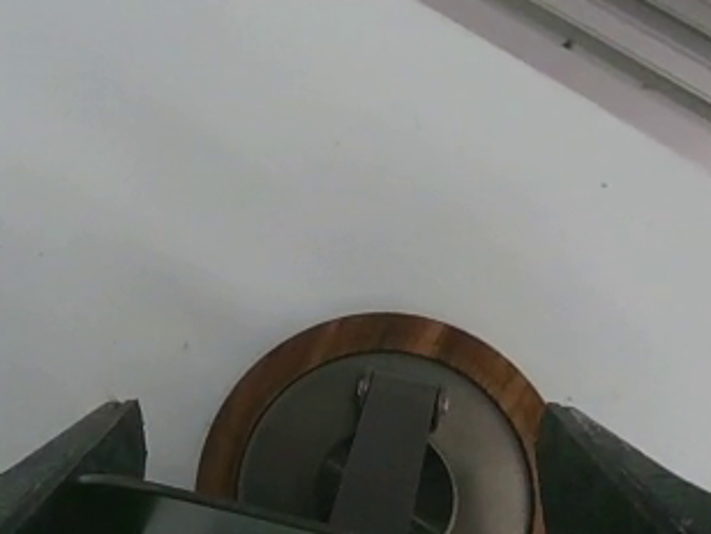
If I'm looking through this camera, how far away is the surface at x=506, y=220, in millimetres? 249 millimeters.
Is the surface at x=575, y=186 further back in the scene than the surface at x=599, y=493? Yep.
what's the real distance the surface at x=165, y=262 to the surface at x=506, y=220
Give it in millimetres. 95 millimeters.
